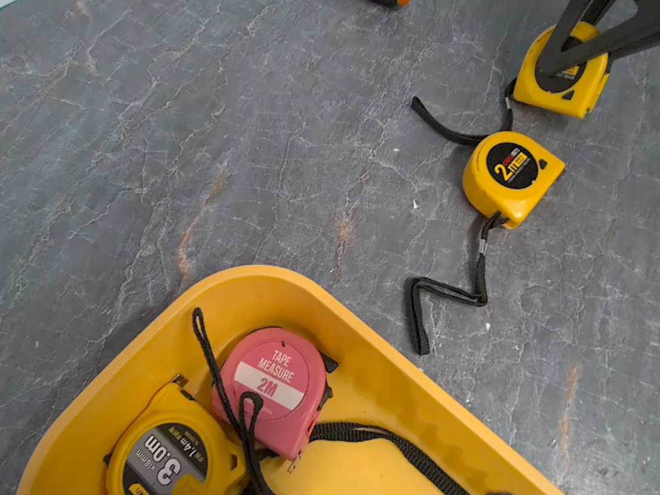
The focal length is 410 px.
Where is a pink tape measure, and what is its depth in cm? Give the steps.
Position in the image: (273, 364)
Opposite edges: (229, 356), (318, 413)
Span in pixels = sqrt((318 - 229)**2 + (413 - 356)**2) = 106 px
Real span ~ 5.7 cm
Distance from the camera = focal length * real span / span in pixels = 410 * 5.7 / 106 = 22.0 cm
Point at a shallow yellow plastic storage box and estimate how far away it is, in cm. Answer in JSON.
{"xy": [353, 485], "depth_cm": 22.0}
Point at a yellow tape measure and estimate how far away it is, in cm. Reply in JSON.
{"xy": [176, 455], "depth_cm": 19.7}
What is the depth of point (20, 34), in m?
0.355
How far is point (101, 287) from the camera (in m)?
0.267
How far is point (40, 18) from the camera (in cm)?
36.3
